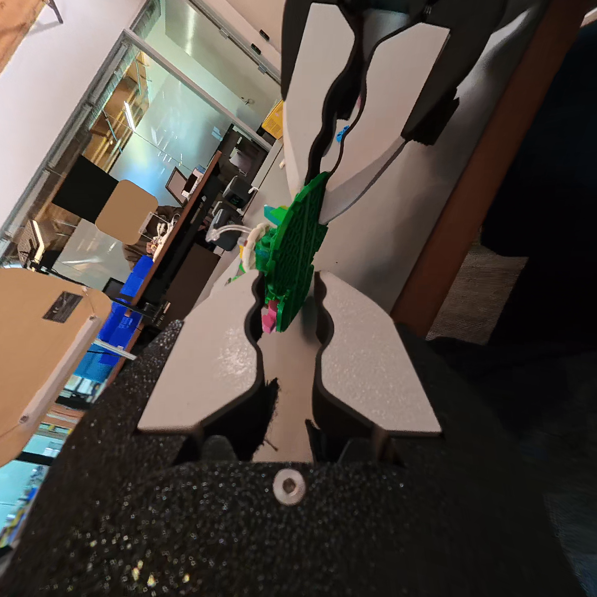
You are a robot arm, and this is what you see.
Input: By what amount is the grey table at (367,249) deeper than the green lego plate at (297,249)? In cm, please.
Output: 4.5 centimetres
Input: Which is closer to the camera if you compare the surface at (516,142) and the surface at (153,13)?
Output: the surface at (516,142)
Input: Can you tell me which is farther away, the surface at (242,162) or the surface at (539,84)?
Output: the surface at (242,162)
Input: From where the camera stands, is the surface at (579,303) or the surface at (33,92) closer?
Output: the surface at (579,303)
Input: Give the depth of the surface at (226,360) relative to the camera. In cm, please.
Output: 7.9 centimetres
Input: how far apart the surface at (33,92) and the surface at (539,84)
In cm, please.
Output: 461.7 centimetres
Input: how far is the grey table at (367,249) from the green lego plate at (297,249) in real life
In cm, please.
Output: 6.6 centimetres
